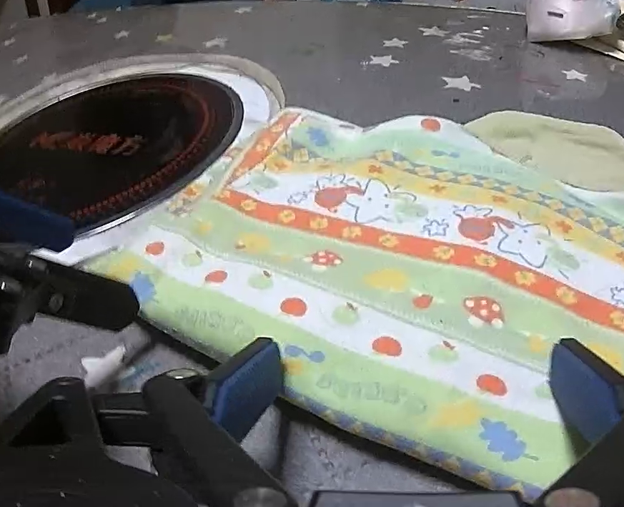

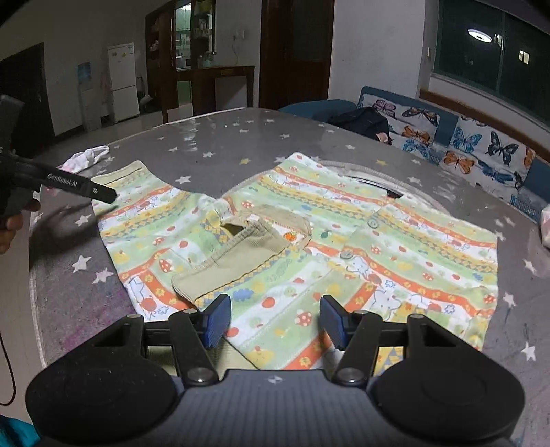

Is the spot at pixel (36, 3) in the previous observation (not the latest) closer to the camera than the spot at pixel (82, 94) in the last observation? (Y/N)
Y
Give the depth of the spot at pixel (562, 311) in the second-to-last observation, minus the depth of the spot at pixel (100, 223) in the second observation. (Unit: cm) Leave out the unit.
-9.1
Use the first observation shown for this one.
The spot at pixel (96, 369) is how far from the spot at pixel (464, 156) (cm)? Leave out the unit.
18.8
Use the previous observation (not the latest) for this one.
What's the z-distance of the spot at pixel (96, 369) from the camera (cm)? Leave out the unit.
19.8
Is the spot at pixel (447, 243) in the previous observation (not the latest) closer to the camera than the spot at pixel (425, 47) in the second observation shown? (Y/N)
Y
